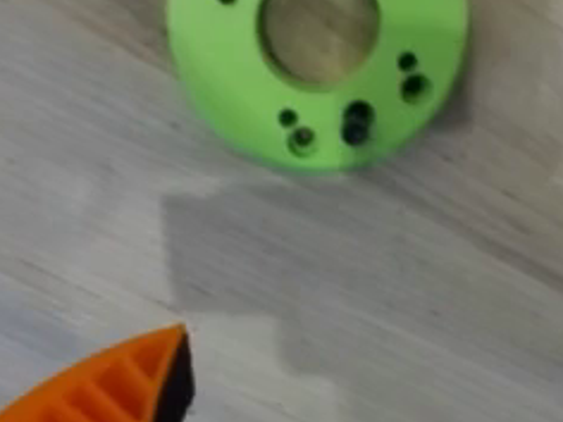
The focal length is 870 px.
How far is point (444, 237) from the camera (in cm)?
31.7
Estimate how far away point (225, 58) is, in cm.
26.9
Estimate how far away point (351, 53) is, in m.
0.288
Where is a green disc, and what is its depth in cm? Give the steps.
Position in the image: (318, 127)
Endpoints: (170, 40), (466, 40)
Size in pixels = 466 - 170 = 296 px
True size ≈ 9.1 cm
Depth = focal length · true size / size in pixels = 870 · 9.1 / 296 = 26.7 cm
